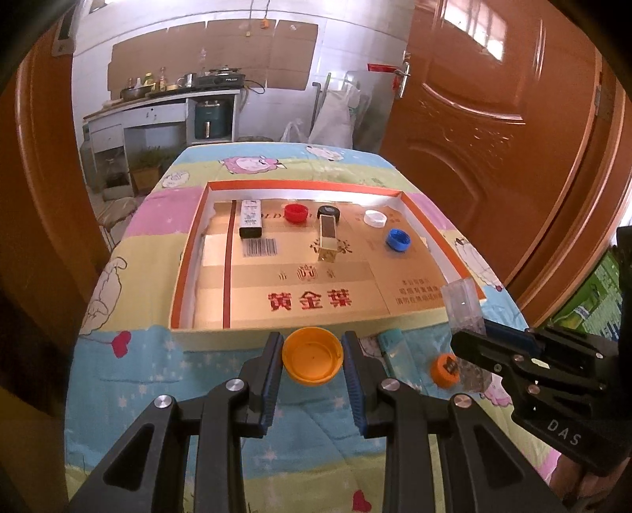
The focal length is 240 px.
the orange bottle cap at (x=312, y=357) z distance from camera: 0.12 meters
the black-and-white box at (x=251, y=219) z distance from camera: 0.26 meters
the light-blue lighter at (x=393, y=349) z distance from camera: 0.19 meters
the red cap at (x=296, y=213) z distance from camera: 0.29 meters
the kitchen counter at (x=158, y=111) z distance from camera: 1.04 meters
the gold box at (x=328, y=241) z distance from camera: 0.25 meters
